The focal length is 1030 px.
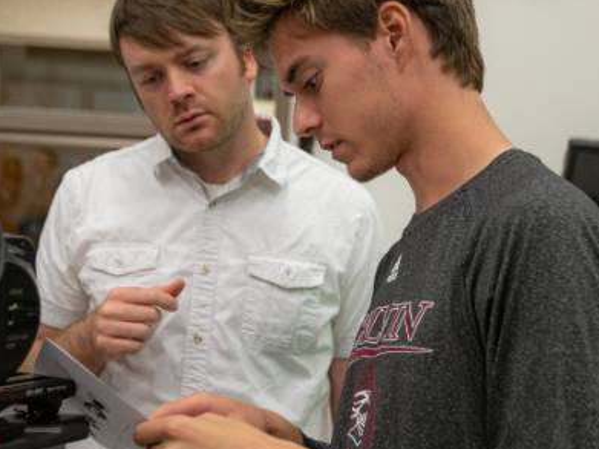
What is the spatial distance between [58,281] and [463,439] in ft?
2.85

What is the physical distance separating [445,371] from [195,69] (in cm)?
78

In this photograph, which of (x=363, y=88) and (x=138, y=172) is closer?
(x=363, y=88)

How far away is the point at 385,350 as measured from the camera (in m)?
0.93

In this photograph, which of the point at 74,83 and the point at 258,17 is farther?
the point at 74,83

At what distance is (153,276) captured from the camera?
4.99ft

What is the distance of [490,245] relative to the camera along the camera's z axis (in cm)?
84

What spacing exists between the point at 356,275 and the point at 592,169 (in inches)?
62.3

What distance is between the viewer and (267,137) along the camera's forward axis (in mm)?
1666

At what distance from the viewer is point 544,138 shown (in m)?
3.29

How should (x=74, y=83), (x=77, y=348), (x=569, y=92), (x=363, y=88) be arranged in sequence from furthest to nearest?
(x=74, y=83) → (x=569, y=92) → (x=77, y=348) → (x=363, y=88)

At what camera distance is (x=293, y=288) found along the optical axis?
149cm

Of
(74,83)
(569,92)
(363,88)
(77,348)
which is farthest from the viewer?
(74,83)

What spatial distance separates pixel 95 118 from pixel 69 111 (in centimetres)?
15

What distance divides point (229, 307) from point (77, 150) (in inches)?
96.3

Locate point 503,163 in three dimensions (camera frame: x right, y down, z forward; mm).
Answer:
(176, -54, 913)

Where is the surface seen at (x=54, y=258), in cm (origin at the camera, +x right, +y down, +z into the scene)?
(-38, 5, 157)

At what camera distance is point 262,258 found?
1.52m

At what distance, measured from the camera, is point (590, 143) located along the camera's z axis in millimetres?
2922

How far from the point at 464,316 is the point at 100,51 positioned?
10.7 ft

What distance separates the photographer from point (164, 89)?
1.48m

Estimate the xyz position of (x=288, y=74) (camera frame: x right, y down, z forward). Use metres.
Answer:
(-0.01, -0.15, 1.03)
